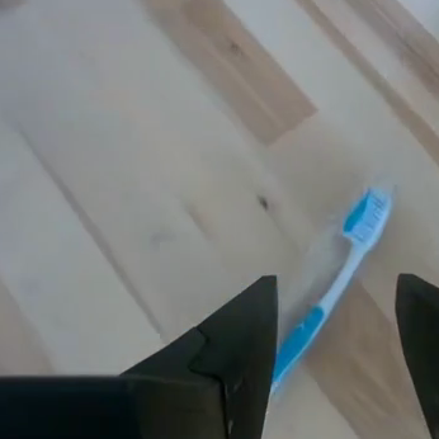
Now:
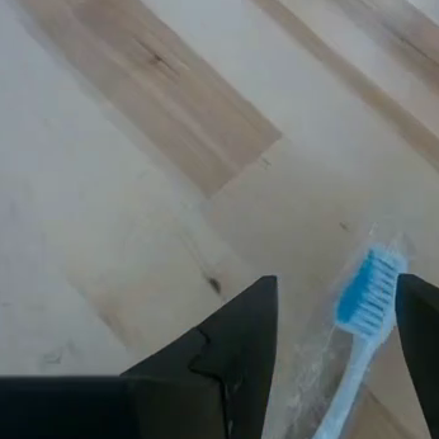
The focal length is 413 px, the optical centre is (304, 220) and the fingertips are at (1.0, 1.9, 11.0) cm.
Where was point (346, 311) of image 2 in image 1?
[349, 226]
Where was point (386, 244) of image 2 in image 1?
[380, 187]
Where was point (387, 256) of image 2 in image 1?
[379, 195]
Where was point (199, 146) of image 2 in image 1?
[260, 112]
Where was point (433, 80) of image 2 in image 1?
[429, 82]
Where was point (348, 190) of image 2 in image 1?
[358, 151]
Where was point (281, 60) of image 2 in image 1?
[322, 57]
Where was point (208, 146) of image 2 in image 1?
[266, 112]
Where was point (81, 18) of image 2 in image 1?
[184, 13]
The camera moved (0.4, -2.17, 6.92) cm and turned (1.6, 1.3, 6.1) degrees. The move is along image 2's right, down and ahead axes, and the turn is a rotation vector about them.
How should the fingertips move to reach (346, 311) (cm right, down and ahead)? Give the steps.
Same point in image 1: (349, 226)
Lens distortion: small
Without the rotation = (349, 226) rotated by (-1.6, -1.3, -6.1) degrees = (341, 233)
Disparity in y = 233 - 311 = -78 px
Pixels from centre = 233 - 220 = 13 px
Depth = (focal length * move down - pixels from centre * move ahead) / disparity = (413 * (-2.17) - 13 * 6.92) / (-78) = (-896.21 - 89.96) / (-78) = -986.17 / (-78) = 12.6 cm
Right of the camera = (x - centre x) * depth / focal length = (346 - 304) * 12.6 / 413 = 1.3 cm
Down from the camera = (y - centre y) * depth / focal length = (311 - 220) * 12.6 / 413 = 2.8 cm
From the fingertips = (right, down, depth) - fingertips = (1.3, 2.8, 12.6) - (1.0, 1.9, 11.0) = (0.3, 0.9, 1.6) cm
If I closed now, would that point be between the fingertips? maybe
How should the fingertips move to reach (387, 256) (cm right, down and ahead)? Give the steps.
Same point in image 1: (379, 195)
Lens distortion: small
Without the rotation = (379, 195) rotated by (-1.6, -1.3, -6.1) degrees = (367, 199)
Disparity in y = 199 - 256 = -57 px
Pixels from centre = 199 - 220 = -21 px
Depth = (focal length * move down - pixels from centre * move ahead) / disparity = (413 * (-2.17) - (-21) * 6.92) / (-57) = (-896.21 - (-145.32)) / (-57) = -750.89 / (-57) = 13.2 cm
Right of the camera = (x - centre x) * depth / focal length = (387 - 304) * 13.2 / 413 = 2.7 cm
Down from the camera = (y - centre y) * depth / focal length = (256 - 220) * 13.2 / 413 = 1.2 cm
From the fingertips = (right, down, depth) - fingertips = (2.7, 1.2, 13.2) - (1.0, 1.9, 11.0) = (1.7, -0.7, 2.2) cm
If I closed now, would that point be between the fingertips? no
